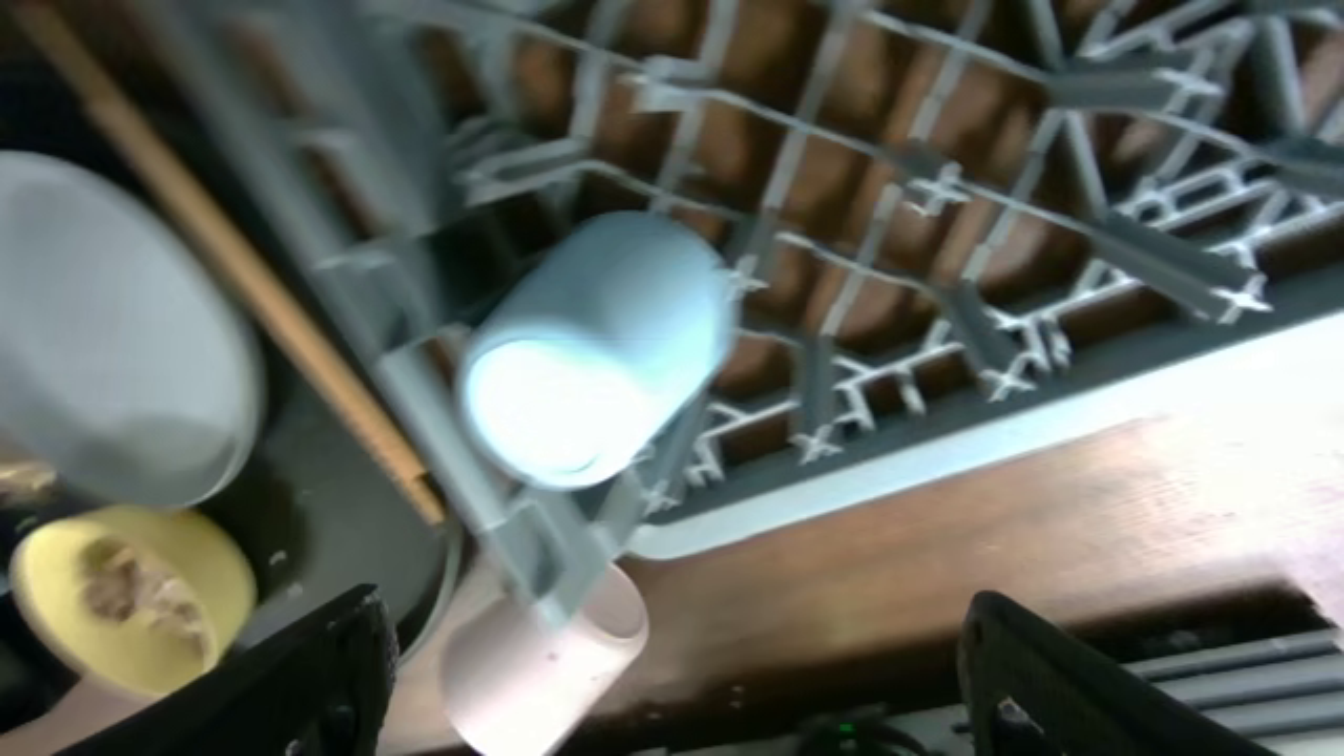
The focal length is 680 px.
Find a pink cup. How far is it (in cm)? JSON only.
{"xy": [530, 673], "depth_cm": 30.4}
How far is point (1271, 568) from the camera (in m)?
0.279
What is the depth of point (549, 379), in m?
0.186
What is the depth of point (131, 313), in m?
0.342
